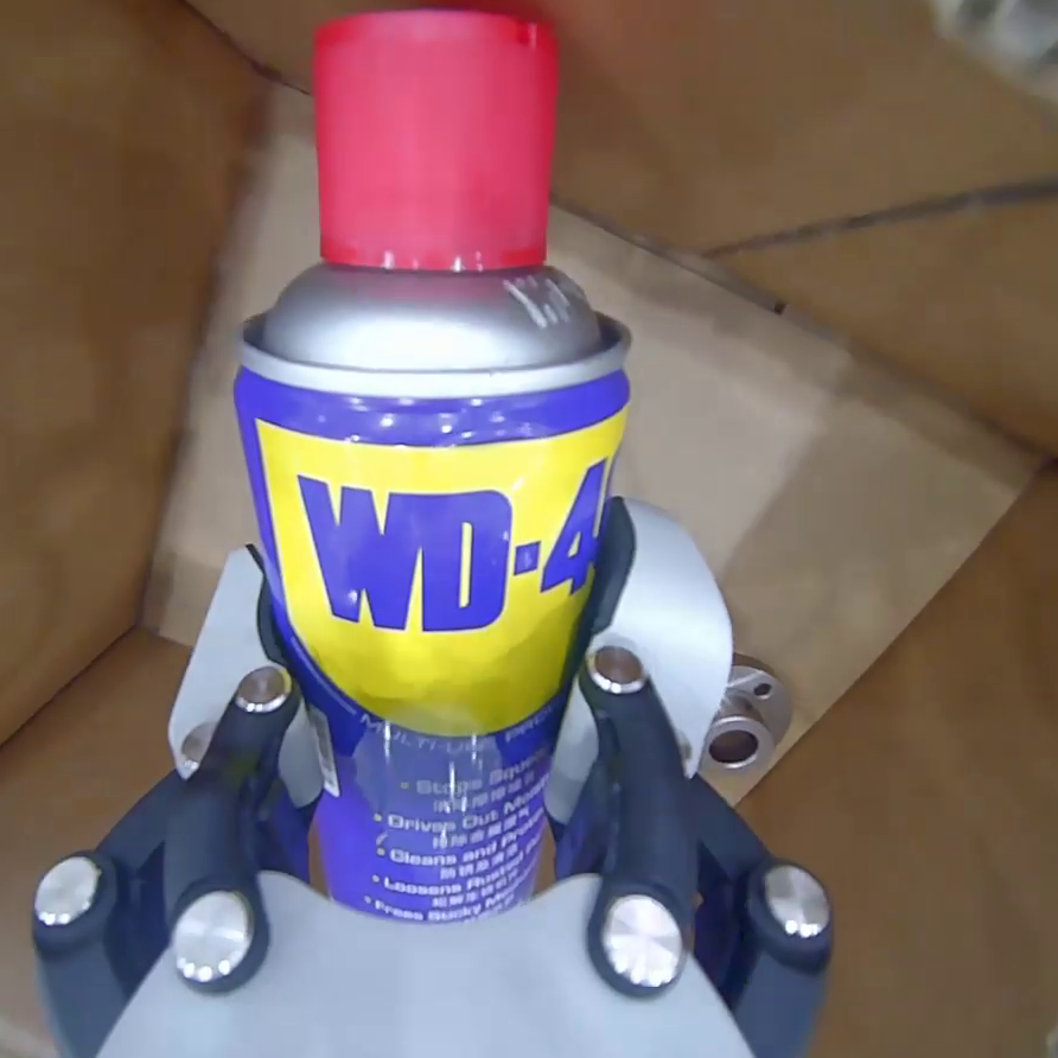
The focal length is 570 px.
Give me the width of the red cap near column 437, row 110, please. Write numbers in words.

three centimetres

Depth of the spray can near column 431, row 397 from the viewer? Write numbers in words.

seven centimetres

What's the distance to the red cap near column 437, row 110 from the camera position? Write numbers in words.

seven centimetres

